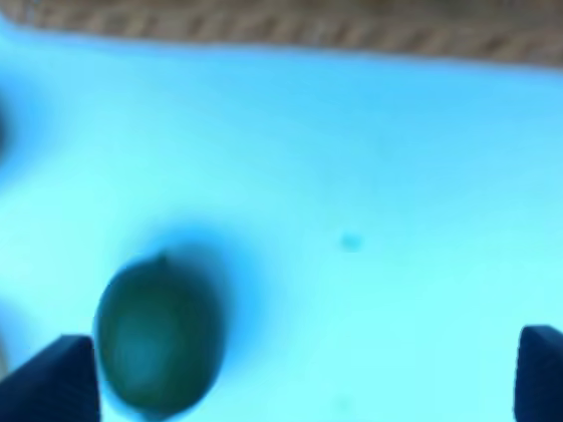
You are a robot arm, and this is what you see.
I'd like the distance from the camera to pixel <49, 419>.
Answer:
Close to 9.5cm.
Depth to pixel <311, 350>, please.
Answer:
About 30.0cm from the camera.
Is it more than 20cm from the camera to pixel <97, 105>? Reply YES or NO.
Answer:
YES
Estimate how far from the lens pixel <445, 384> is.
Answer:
Depth: 9.3cm.
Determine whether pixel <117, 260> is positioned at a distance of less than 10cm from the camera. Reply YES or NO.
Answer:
NO
